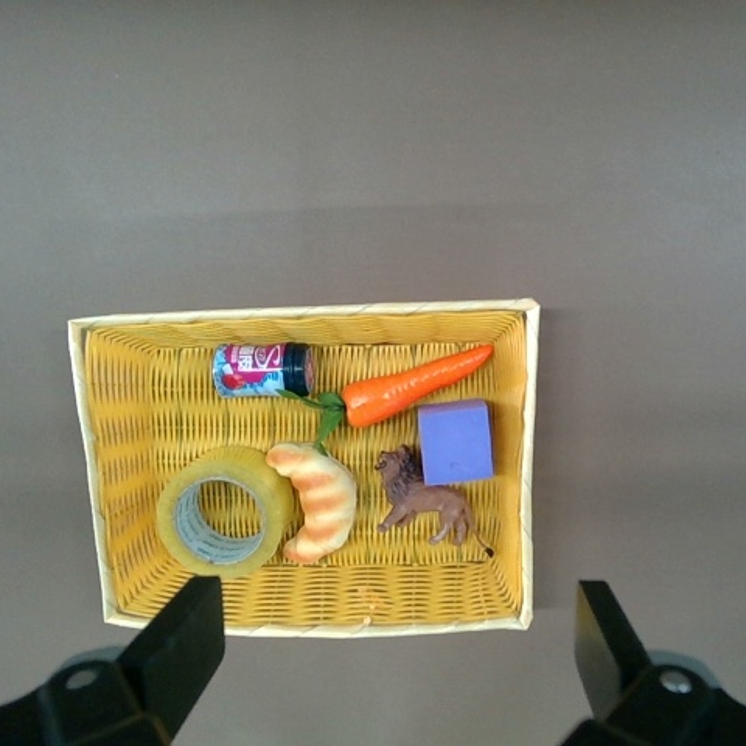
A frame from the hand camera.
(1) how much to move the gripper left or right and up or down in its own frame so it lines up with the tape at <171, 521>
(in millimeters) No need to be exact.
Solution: 230 to the left and 113 down
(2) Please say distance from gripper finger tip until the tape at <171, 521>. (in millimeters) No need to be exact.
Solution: 443
